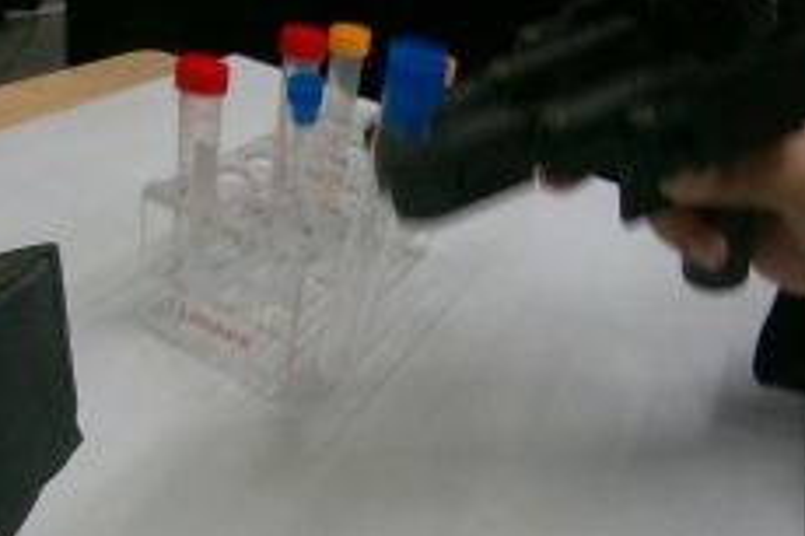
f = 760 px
If this photo were printed on thin paper and viewed through the back against a light, would the red cap at pixel column 197, row 64 appear to the left or right of the blue cap at pixel column 414, row 54?
=> right
If they were exactly equal in size, which would fill more of the frame: the blue cap at pixel column 414, row 54 or the red cap at pixel column 197, row 64?
=> the blue cap
If the blue cap at pixel column 414, row 54 and the red cap at pixel column 197, row 64 traded places in a tray, with the red cap at pixel column 197, row 64 moving to where the blue cap at pixel column 414, row 54 is, which way in the image would the red cap at pixel column 197, row 64 move, left or right?
=> right
